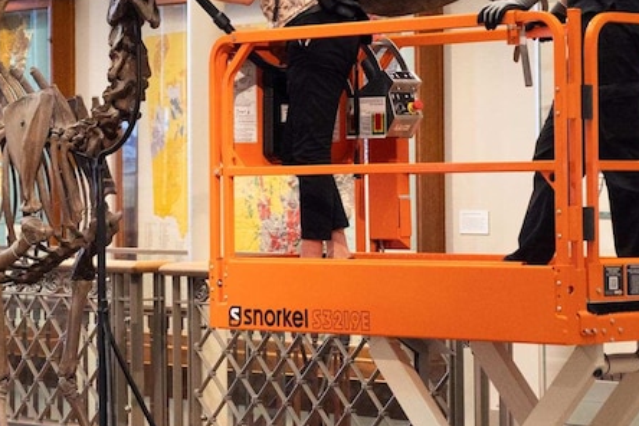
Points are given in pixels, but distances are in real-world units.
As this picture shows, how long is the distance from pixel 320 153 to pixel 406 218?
0.86m

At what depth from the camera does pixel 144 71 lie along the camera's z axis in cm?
568

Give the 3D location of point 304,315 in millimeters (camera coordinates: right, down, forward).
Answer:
(-47, 317, 4638)

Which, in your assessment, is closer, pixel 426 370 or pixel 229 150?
pixel 229 150

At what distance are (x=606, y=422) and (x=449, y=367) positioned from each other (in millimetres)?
1557

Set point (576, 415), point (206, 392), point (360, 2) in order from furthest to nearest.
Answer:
point (206, 392) > point (576, 415) > point (360, 2)

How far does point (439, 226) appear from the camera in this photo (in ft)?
32.4

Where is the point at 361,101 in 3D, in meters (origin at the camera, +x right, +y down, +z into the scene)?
(0.14, -0.38, 5.04)

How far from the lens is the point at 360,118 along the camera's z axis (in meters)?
5.04

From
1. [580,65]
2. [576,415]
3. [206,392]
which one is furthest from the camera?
[206,392]

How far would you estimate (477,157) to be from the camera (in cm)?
983

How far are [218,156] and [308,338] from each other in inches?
83.7

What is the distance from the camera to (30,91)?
6.41 metres

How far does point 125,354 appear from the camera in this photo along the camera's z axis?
24.6ft

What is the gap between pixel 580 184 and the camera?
4199 millimetres

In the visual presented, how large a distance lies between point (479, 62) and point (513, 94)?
0.32m

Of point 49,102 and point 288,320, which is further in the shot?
point 49,102

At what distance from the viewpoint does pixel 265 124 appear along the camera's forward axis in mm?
5075

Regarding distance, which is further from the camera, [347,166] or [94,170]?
[94,170]

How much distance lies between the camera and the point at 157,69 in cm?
1152

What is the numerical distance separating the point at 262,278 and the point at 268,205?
6107 millimetres

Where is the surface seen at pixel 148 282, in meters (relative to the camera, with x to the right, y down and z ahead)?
(-1.26, 0.52, 11.05)

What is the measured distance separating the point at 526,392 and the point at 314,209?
915 millimetres
